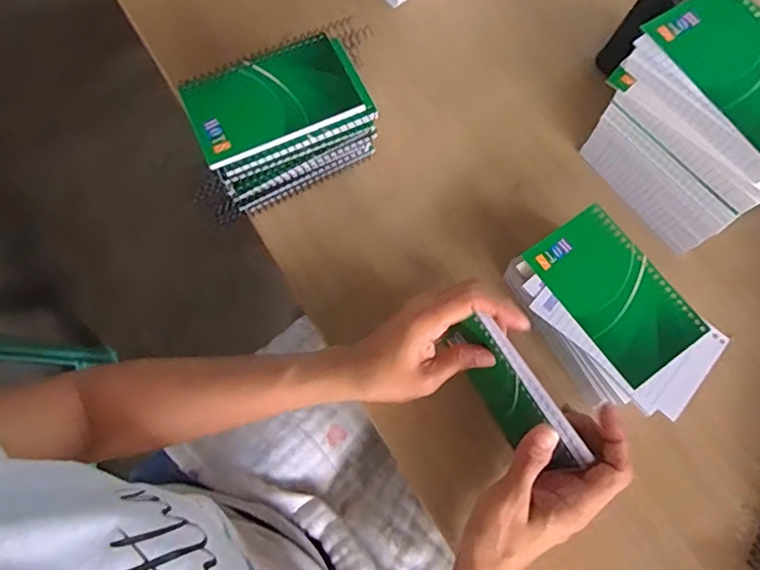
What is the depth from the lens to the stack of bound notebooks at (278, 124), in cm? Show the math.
Edges: (202, 154), (368, 92)
Real size parallel to the image plane ≈ 15.5 cm
Size in pixels = √((368 - 202)² + (154 - 92)²) = 177 px
Focal length ≈ 530 px
Depth = focal length × real size / size in pixels = 530 × 15.5 / 177 = 46.4 cm
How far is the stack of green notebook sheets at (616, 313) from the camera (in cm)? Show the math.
Edges: (525, 250), (683, 412)
Real size parallel to the image plane ≈ 18.2 cm
Size in pixels = √((683 - 525)² + (412 - 250)²) = 226 px
Depth = focal length × real size / size in pixels = 530 × 18.2 / 226 = 42.7 cm
